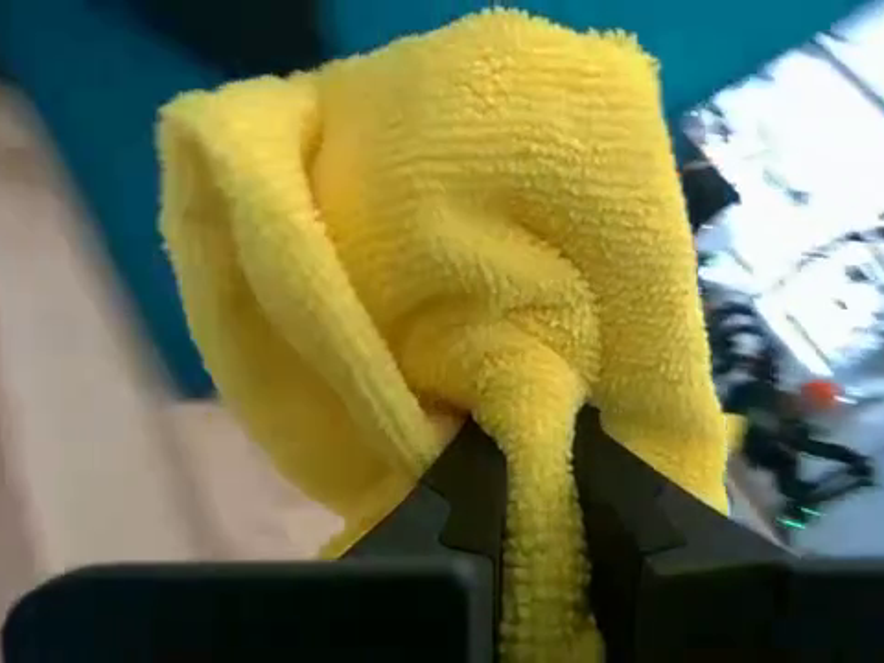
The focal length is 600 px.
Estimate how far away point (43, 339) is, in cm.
31.9
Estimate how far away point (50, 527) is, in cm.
26.3
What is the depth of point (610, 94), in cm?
8.7
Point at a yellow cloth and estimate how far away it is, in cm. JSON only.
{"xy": [426, 227], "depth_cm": 8.9}
